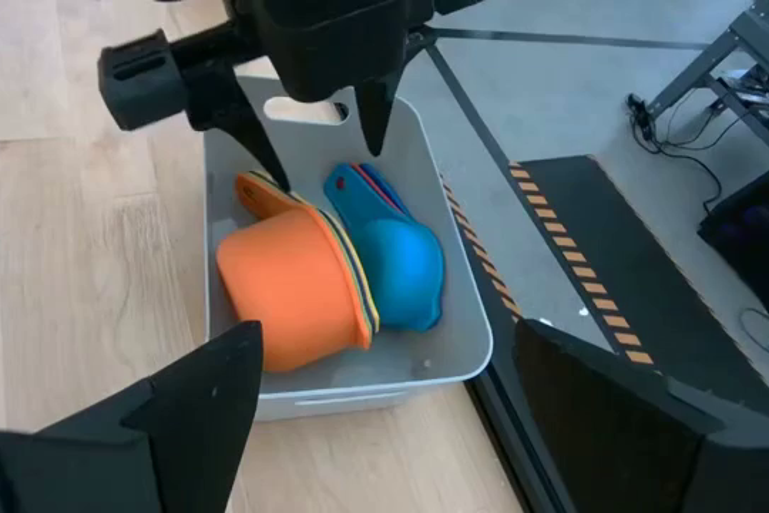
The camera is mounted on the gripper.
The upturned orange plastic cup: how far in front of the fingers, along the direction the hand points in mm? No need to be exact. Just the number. 114
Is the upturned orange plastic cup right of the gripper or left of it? left
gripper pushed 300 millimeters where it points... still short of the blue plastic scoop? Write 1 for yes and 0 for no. 0
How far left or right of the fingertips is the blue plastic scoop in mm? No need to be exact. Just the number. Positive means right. +23
